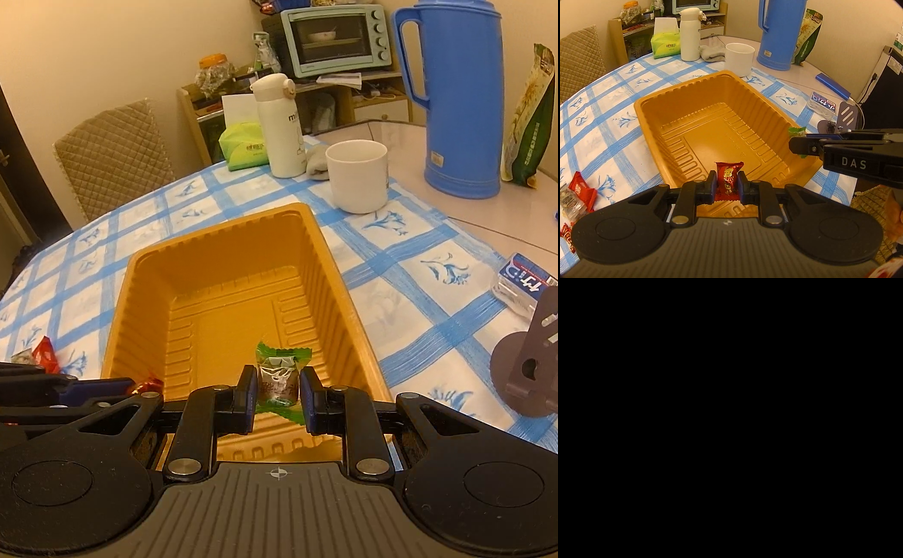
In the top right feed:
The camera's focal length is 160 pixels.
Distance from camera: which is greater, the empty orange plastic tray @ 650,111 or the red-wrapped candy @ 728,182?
The empty orange plastic tray.

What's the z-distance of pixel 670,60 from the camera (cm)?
Estimated at 50 cm.

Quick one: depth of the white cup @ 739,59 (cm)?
That's 39 cm.

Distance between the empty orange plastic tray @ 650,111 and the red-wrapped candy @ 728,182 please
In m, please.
It's about 0.21 m.

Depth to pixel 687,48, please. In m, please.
0.46 m, roughly.

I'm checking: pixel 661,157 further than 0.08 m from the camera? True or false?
True

